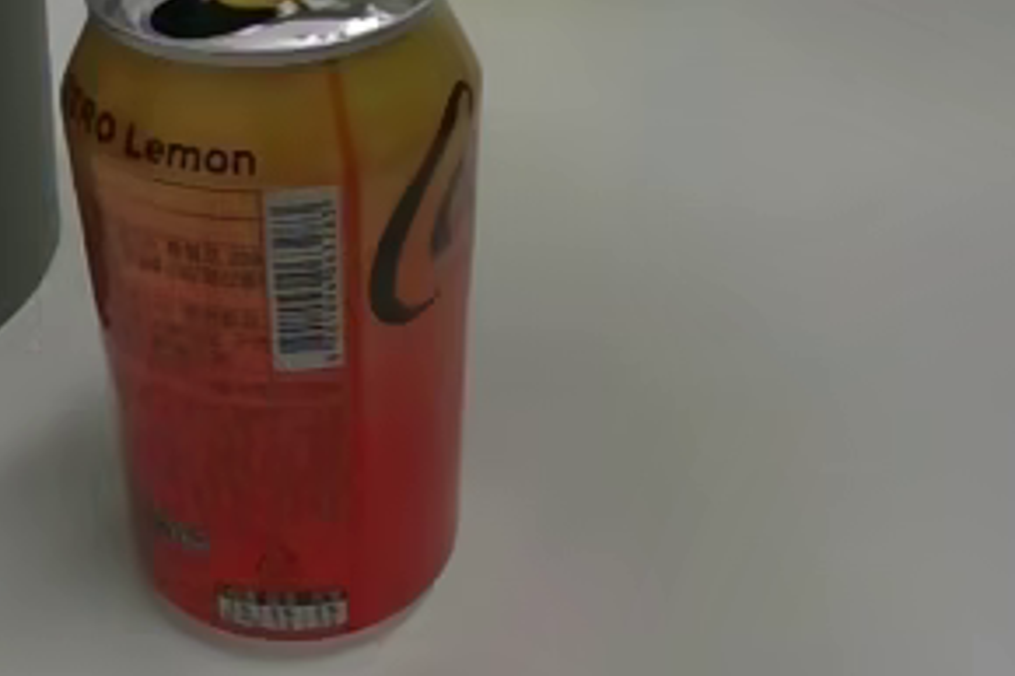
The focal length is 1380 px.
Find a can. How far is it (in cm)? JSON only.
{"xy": [271, 173], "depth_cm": 19.2}
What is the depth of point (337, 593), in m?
0.250
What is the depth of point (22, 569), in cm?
28.3
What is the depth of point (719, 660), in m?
0.259
